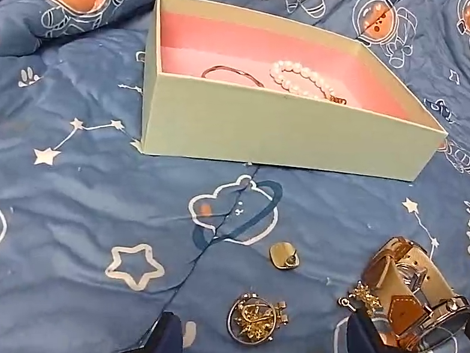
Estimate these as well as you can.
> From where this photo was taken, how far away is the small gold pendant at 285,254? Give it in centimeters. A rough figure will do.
The depth is 17 cm.
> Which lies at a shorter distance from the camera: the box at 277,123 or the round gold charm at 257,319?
Closer: the round gold charm
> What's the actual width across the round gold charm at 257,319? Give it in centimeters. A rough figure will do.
2 cm, roughly.
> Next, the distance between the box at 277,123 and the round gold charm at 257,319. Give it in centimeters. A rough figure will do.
About 11 cm, straight-line.
